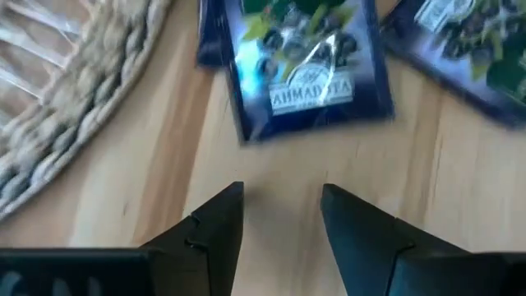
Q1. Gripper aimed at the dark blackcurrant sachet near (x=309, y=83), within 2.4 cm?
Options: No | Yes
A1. No

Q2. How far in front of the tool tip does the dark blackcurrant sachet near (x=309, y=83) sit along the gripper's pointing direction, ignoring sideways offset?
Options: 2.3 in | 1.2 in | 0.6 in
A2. 0.6 in

